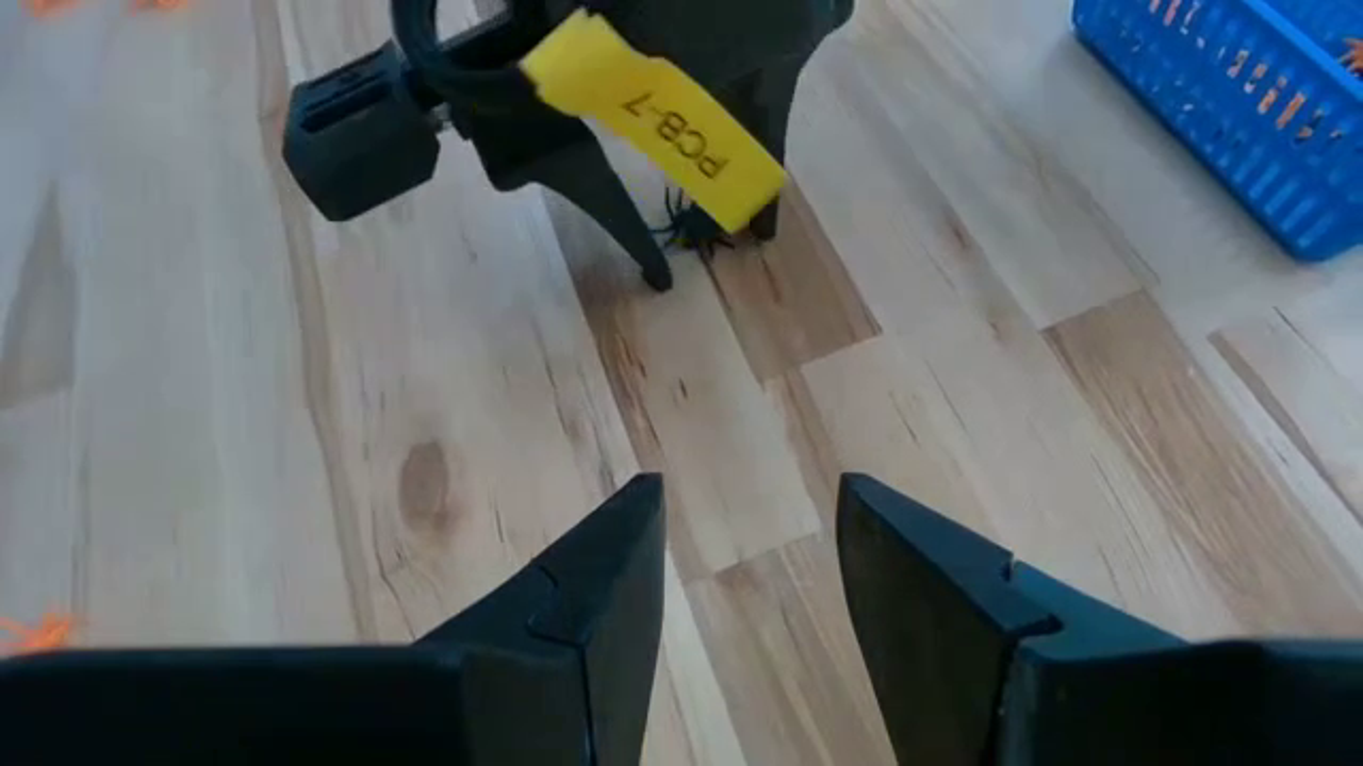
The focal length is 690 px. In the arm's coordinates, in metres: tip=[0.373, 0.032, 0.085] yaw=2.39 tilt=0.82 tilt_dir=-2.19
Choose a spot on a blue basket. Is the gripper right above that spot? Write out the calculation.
Blue basket: at (1227, 62)
Spot straight below the gripper: (780, 595)
Error right in the picture ≈ 0.144 m
Error up in the picture ≈ 0.147 m
Picture right, in the arm's axes = (cos(yaw), sin(yaw)) = (cos(2.39), sin(2.39)) = (-0.731, 0.683)
Picture up, in the arm's axes = (-sin(yaw), cos(yaw)) = (-0.683, -0.731)
Move = error right · picture right + error up · picture up = 0.144 · (-0.731, 0.683) + 0.147 · (-0.683, -0.731) = (-0.206, -0.009) m
Goal = tip + move = (0.373, 0.032) + (-0.206, -0.009) = (0.167, 0.023) m
Distance to move = √((-0.206)² + (-0.009)²) = 0.206 m
Lined up (within 0.02 m)? 0.206 ≥ 0.02, so no
